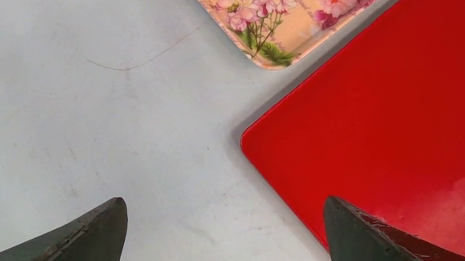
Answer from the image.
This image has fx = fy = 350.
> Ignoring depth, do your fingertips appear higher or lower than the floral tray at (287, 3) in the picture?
lower
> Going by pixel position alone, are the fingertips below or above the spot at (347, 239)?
above
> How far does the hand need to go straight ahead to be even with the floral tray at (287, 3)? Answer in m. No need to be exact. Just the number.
0.19
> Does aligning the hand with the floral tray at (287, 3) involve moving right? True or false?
true
